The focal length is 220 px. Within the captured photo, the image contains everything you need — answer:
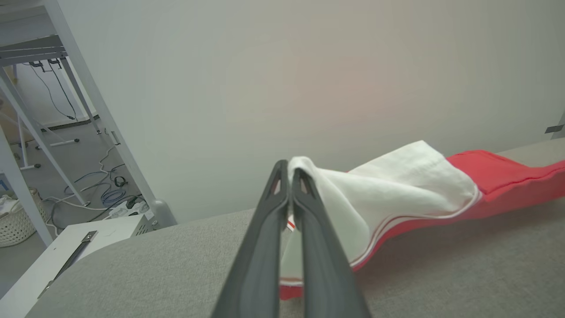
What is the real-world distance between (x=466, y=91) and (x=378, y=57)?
256mm

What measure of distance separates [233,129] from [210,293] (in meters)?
0.352

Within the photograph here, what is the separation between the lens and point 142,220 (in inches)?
27.01

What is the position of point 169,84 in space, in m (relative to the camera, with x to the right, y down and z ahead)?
(-0.239, -0.140, 0.452)

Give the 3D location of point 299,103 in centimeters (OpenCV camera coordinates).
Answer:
(3.8, -11.0, 49.7)

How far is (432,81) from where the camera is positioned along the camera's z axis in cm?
49.8

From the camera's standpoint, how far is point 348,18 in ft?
1.377

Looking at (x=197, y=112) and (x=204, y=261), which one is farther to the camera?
(x=197, y=112)

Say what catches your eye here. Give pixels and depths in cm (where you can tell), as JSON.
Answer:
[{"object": "white box", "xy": [66, 247], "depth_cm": 59.2}, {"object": "white sleeve", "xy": [388, 194]}, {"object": "floor", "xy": [106, 189], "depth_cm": 116.9}, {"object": "pale wall", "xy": [309, 79], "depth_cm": 47.3}]

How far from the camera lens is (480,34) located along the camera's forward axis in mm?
454

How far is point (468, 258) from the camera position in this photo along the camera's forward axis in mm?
225

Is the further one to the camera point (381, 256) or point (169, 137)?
point (169, 137)

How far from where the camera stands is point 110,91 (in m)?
0.448

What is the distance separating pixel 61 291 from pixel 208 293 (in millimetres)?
224

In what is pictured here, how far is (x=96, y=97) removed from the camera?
1.485 ft

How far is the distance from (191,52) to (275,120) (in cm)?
22.3

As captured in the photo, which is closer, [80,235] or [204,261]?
[204,261]

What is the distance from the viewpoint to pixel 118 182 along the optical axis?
120.8 cm
